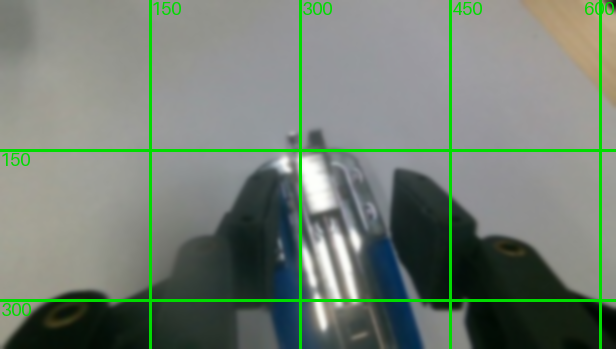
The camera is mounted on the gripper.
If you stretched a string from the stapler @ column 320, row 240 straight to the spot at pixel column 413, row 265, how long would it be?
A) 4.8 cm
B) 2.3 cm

A

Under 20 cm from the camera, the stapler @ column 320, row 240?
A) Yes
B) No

A

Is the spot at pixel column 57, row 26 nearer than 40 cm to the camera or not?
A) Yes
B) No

A

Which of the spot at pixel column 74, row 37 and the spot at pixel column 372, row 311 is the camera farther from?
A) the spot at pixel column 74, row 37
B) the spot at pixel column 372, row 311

A

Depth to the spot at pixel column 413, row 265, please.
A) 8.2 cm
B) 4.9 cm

A

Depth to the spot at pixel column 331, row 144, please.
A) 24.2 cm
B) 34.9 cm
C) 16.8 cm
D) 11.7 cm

C

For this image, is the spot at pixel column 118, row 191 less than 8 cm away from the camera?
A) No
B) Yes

A

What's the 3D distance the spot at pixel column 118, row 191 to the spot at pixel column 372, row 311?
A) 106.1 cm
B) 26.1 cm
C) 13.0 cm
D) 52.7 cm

C

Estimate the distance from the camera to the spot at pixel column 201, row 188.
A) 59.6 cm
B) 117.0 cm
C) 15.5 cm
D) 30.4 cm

C

